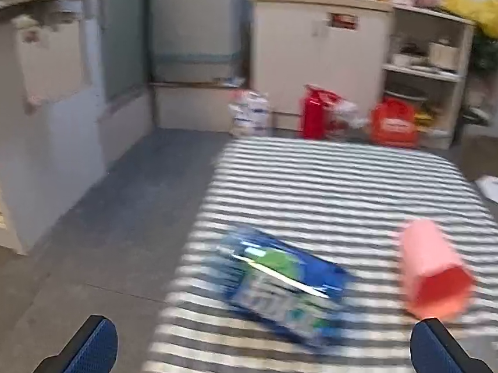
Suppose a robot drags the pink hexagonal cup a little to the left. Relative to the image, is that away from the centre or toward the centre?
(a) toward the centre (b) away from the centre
(a) toward the centre
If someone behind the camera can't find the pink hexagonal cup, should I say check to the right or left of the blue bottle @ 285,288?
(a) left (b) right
(b) right
